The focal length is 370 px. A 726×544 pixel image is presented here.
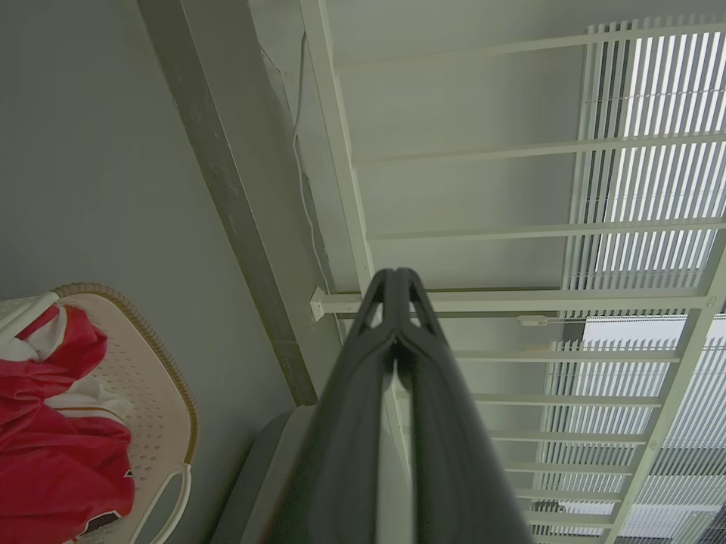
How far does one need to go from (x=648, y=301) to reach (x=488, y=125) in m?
0.582

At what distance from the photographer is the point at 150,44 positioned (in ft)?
1.931

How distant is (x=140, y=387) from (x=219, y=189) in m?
0.396

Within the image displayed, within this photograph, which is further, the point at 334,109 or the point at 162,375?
the point at 334,109

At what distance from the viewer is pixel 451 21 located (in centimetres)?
77.2

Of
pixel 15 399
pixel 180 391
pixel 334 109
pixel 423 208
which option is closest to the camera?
pixel 15 399

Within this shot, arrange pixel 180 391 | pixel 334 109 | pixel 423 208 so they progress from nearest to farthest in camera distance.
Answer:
pixel 180 391, pixel 334 109, pixel 423 208

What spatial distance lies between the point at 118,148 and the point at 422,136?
0.697 metres

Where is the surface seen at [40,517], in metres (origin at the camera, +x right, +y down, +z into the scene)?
(-0.310, 0.237, 0.355)

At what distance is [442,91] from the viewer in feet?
2.949

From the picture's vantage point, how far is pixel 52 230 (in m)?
0.443

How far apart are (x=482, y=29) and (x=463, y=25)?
0.140 feet

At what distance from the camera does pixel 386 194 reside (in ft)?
3.498

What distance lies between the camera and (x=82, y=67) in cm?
47.8

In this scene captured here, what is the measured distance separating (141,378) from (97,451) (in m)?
0.090

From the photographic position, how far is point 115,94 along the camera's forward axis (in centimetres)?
52.6

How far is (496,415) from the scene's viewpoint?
1.232 meters

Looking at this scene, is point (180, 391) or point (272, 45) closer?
point (180, 391)

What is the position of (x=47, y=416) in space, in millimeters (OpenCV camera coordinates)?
(-335, 154, 397)

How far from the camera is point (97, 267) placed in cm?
50.0

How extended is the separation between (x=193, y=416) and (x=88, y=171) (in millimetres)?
350

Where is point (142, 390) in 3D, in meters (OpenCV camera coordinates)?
(-0.280, 0.150, 0.481)

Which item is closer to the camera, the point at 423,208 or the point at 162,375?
the point at 162,375
